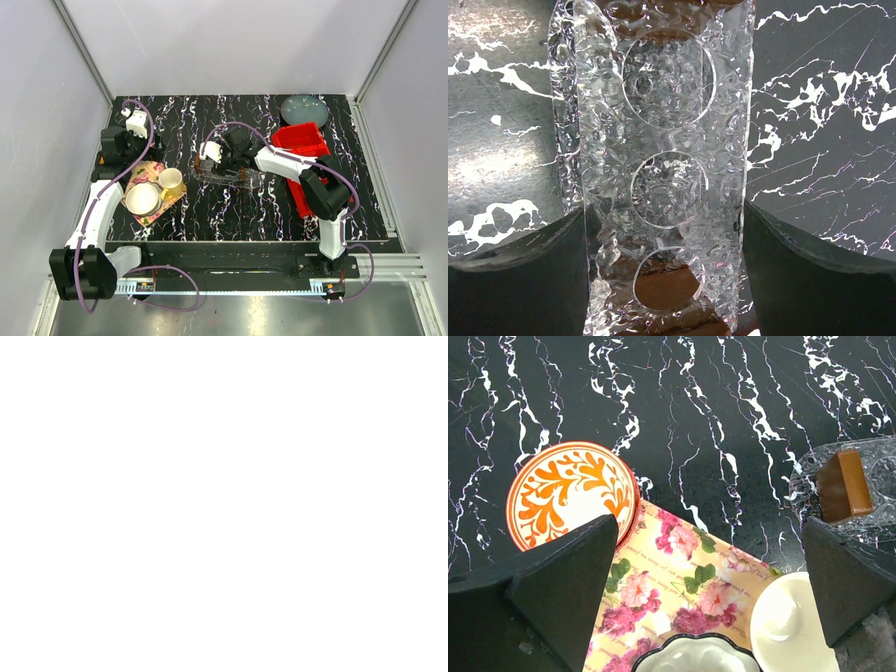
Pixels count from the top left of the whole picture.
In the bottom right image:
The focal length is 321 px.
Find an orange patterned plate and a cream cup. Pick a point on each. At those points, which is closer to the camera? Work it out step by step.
Orange patterned plate: at (571, 493), depth ≈ 32.7 cm
Cream cup: at (785, 619), depth ≈ 27.2 cm
Depths: 27.2 < 32.7
Closer: cream cup
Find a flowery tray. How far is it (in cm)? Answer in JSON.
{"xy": [686, 570], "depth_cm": 33.3}
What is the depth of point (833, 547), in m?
0.111
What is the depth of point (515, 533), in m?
0.277
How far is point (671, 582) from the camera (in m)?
0.329
